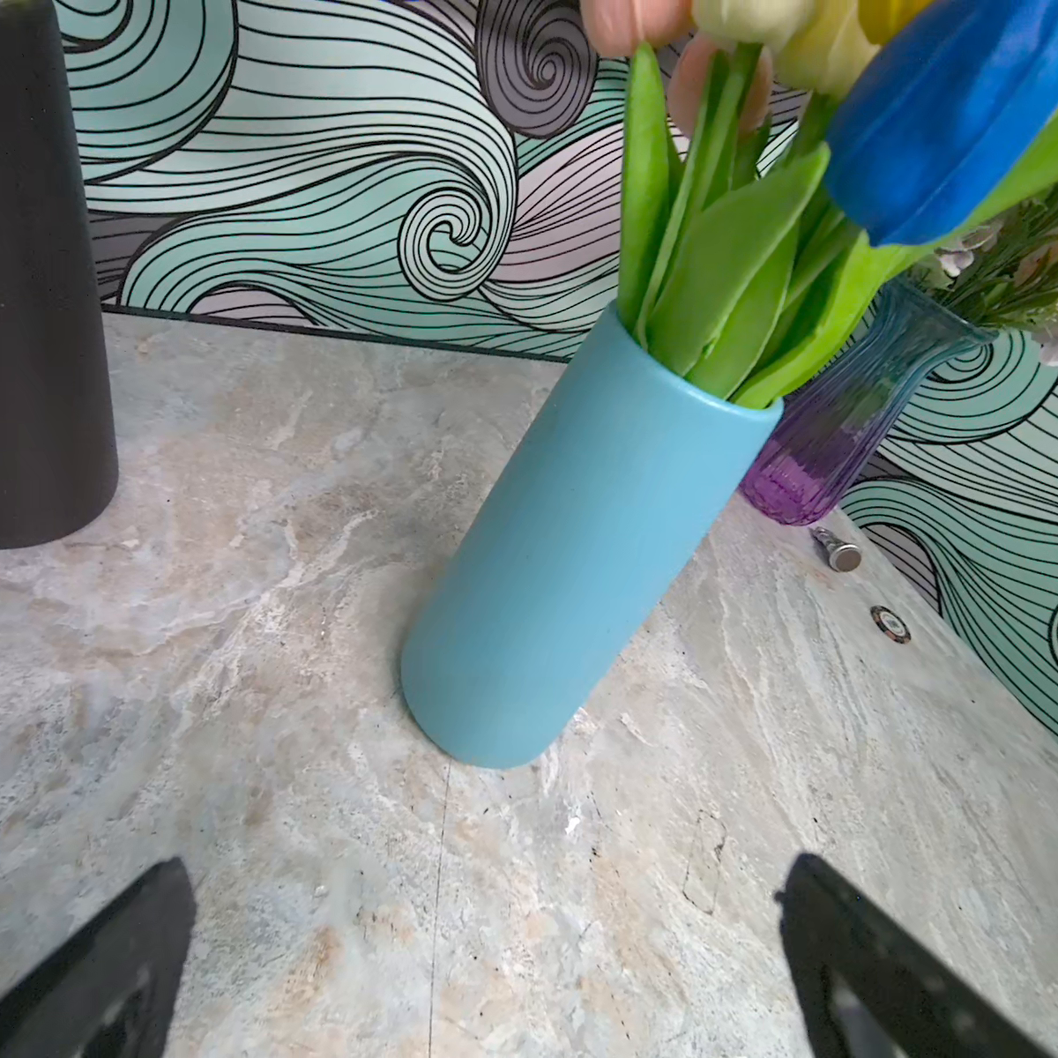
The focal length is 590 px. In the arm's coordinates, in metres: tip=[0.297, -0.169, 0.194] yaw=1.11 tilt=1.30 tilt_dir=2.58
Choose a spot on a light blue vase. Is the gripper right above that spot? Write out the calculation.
Light blue vase: at (629, 465)
Going straight down, the gripper lands: below the picture
Gap right in the picture ~ 0.054 m
Gap up in the picture ~ 0.131 m
Picture right, in the arm's axes = (cos(yaw), sin(yaw)) = (cos(1.11), sin(1.11)) = (0.445, 0.896)
Picture up, in the arm's axes = (-sin(yaw), cos(yaw)) = (-0.896, 0.445)
Move = gap right * picture right + gap up * picture up = 0.054 * (0.445, 0.896) + 0.131 * (-0.896, 0.445) = (-0.093, 0.107) m
New position = tip + move = (0.297, -0.169) + (-0.093, 0.107) = (0.204, -0.062) m
Length of the move = sqrt((-0.093)**2 + 0.107**2) = 0.142 m
Lined up (within 0.02 m)? 0.142 >= 0.02, so no
